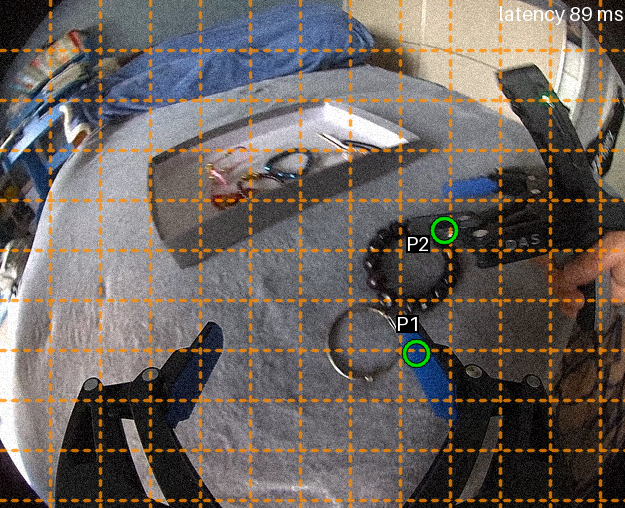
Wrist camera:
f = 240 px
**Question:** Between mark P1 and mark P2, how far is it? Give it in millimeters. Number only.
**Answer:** 84

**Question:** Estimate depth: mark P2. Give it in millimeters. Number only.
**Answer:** 137

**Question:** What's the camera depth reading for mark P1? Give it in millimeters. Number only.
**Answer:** 91

